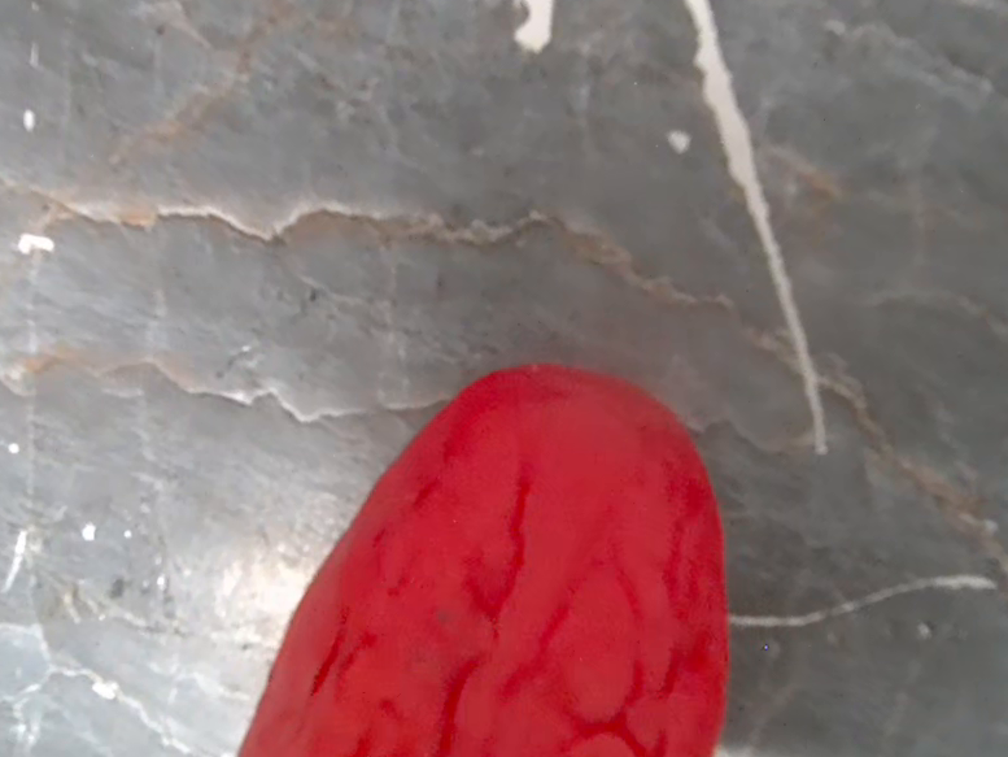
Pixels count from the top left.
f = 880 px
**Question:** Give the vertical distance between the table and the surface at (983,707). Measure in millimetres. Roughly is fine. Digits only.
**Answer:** 0

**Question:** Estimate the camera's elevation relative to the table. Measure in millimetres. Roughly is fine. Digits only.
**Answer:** 102

